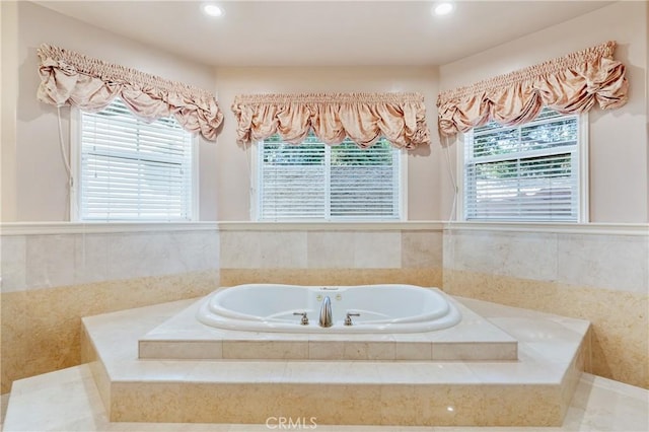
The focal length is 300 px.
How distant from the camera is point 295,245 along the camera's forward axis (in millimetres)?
2711

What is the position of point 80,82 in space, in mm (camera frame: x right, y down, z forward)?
(-1693, -926, 2084)

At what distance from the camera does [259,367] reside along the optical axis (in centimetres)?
150

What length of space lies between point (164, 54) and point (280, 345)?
8.20 feet

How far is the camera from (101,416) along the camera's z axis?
4.47 ft

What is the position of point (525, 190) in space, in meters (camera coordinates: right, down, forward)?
(1.58, -0.20, 2.36)

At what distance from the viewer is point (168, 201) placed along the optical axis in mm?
2559

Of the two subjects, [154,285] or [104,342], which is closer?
[104,342]

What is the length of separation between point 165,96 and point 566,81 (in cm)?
301

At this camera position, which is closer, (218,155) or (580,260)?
(580,260)

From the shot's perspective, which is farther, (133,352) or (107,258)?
(107,258)

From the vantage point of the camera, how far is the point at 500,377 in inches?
54.8

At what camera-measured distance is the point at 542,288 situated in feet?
7.25

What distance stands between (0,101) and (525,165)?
3654 millimetres

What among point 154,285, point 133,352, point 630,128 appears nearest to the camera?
point 133,352

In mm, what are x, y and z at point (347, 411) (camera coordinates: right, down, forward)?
(103, 882, 1356)

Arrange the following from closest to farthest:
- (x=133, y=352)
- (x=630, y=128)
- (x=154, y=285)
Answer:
(x=133, y=352) < (x=630, y=128) < (x=154, y=285)

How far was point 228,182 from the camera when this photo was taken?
2.81 m

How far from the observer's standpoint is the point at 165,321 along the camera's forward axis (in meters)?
1.84

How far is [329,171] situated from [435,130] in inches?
41.3

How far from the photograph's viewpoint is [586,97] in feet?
6.64

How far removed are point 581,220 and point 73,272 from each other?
3.55m

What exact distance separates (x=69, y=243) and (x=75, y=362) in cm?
80
